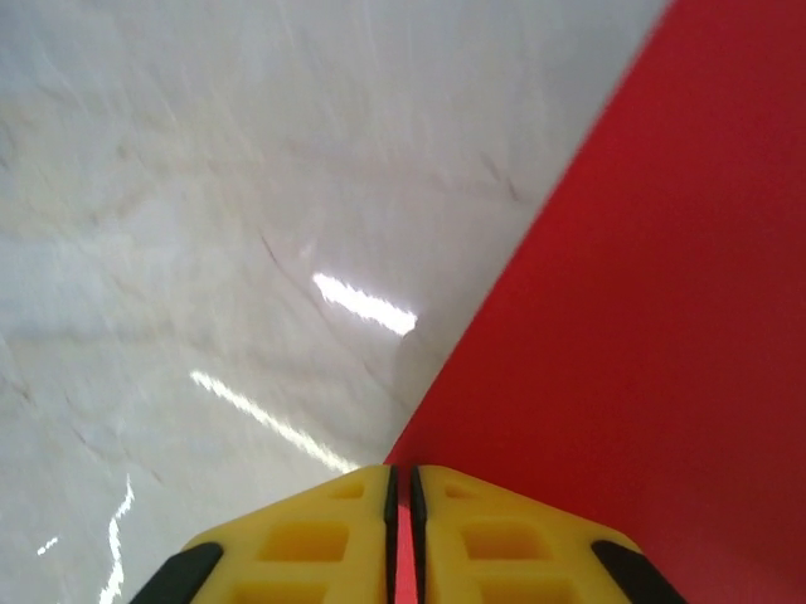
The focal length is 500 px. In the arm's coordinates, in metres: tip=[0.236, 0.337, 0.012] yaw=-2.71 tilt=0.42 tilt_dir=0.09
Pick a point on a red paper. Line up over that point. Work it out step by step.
Red paper: at (654, 302)
Going straight down, the gripper lands at: (407, 486)
Gap right in the image ≈ 0.037 m
Gap up in the image ≈ 0.041 m
Image right, in the arm's axes = (cos(yaw), sin(yaw)) = (cos(-2.71), sin(-2.71)) = (-0.908, -0.418)
Image up, in the arm's axes = (-sin(yaw), cos(yaw)) = (0.418, -0.908)
Move = gap right · image right + gap up · image up = 0.037 · (-0.908, -0.418) + 0.041 · (0.418, -0.908) = (-0.016, -0.053) m
Target = tip + move = (0.236, 0.337) + (-0.016, -0.053) = (0.220, 0.284) m
Length of the move = √((-0.016)² + (-0.053)²) = 0.055 m
Lined up before moving (within 0.02 m)? 0.055 ≥ 0.02, so no
